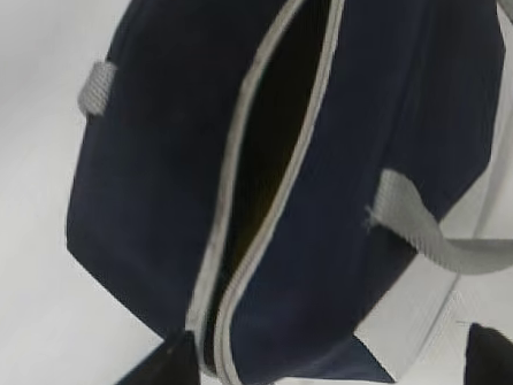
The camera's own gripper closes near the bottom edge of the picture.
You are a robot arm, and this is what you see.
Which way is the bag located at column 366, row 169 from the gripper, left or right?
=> Right.
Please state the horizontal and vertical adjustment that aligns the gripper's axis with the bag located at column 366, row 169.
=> Right: 0.013 m; up: 0.025 m.
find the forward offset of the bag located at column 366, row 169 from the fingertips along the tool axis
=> 0.068 m.
